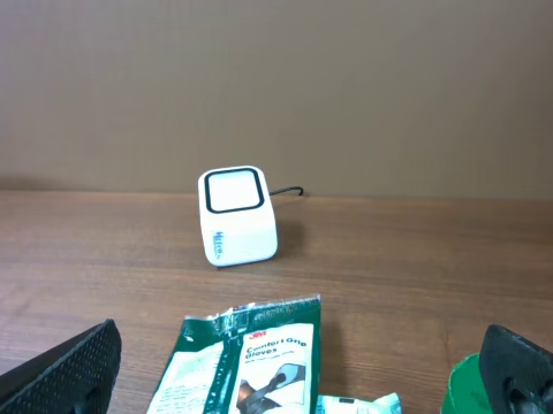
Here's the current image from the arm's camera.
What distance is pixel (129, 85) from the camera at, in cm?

That's 63.5 cm.

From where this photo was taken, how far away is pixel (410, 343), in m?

Somewhere near 0.330 m.

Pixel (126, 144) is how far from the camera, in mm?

It's roughly 686 mm from the lens.

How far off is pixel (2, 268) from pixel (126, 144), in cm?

27.9 cm

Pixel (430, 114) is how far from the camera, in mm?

Its depth is about 545 mm.

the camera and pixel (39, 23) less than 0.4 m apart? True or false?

false

